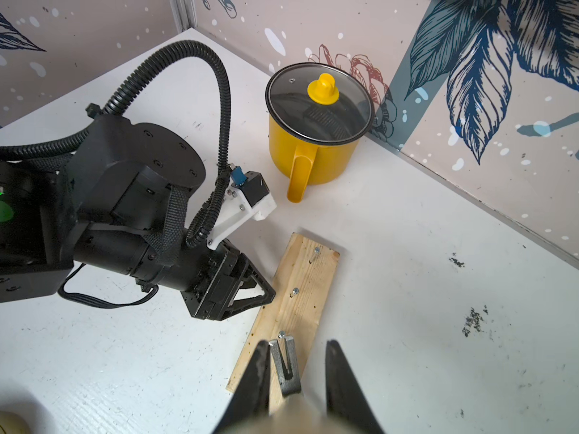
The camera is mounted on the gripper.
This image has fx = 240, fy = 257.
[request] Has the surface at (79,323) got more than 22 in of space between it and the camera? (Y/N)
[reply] N
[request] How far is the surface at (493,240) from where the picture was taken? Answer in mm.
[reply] 454 mm
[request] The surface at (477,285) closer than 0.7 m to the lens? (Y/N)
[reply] Y
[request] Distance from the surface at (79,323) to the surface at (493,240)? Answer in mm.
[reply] 684 mm
